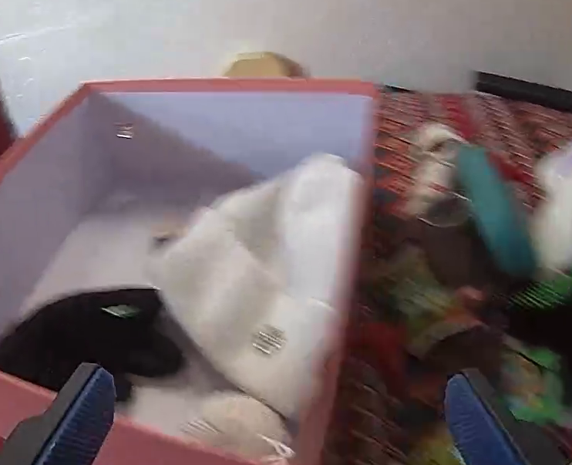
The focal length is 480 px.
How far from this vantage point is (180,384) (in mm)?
331

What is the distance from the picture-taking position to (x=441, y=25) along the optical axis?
0.616 metres

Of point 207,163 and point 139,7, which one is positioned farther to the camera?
point 139,7

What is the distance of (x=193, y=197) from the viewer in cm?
49.5

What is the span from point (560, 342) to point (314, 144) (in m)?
0.273

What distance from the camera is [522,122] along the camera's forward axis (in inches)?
23.61

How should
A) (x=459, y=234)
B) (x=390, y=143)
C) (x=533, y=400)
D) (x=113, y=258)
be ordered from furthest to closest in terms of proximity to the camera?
1. (x=390, y=143)
2. (x=113, y=258)
3. (x=459, y=234)
4. (x=533, y=400)

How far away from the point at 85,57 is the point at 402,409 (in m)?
0.698

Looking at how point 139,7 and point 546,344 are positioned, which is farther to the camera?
point 139,7

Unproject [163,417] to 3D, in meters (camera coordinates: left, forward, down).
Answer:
(0.087, 0.312, 0.131)

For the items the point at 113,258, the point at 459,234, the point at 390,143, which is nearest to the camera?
the point at 459,234

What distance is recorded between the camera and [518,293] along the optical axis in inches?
12.98

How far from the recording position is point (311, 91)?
1.322 ft

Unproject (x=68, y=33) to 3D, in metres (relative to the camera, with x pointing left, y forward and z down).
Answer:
(0.350, 0.668, -0.325)

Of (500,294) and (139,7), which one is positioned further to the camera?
(139,7)

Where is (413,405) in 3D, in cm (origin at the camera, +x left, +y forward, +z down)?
(-9.5, 32.6, 12.7)

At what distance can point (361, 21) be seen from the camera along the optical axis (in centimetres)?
63.0

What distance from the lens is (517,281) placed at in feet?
1.084

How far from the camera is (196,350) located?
0.341 metres

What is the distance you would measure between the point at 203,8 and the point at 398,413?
59.0 centimetres

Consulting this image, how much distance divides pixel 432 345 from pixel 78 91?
0.404 m

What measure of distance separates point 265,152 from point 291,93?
0.068 meters

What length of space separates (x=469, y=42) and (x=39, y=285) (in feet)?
2.107
